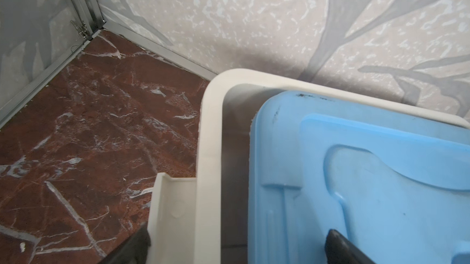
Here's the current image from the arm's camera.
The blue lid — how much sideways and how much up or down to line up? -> right by 10.5cm; up by 0.9cm
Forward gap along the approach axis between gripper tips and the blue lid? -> about 3.8cm
